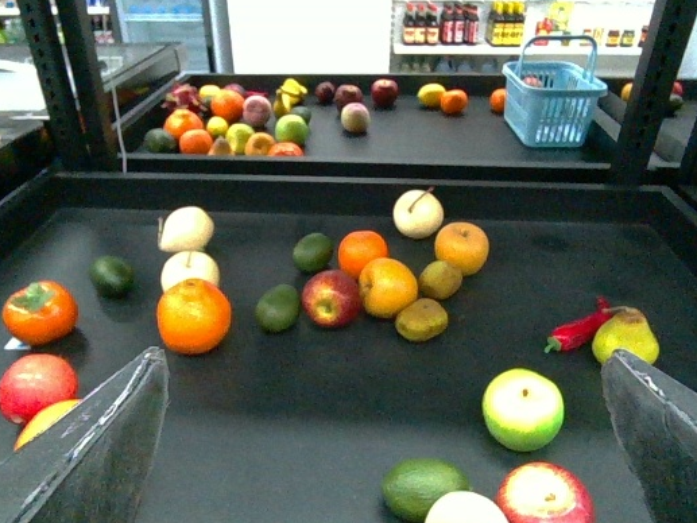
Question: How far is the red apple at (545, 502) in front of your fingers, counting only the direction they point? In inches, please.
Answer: It's 8.5 inches.

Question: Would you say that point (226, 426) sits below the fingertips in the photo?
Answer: Yes.

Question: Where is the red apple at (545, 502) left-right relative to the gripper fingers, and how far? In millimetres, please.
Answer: Probably 173 millimetres right.

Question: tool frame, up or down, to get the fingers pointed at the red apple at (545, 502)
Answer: The gripper should go down.

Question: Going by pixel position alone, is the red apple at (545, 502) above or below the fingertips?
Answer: The red apple at (545, 502) appears below the fingertips in the picture.

